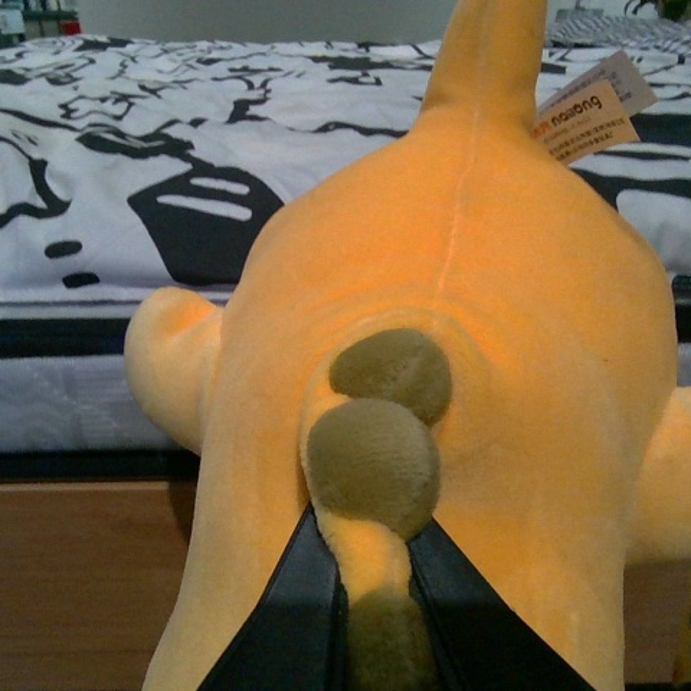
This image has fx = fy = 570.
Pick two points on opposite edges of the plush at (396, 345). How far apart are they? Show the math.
Actual size ≈ 17.8 cm
Edges: (127, 345), (677, 345)
Size in the image = 677 - 127 = 550 px
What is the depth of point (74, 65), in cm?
83.1
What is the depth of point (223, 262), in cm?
24.8
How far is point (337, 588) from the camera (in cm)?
6.9
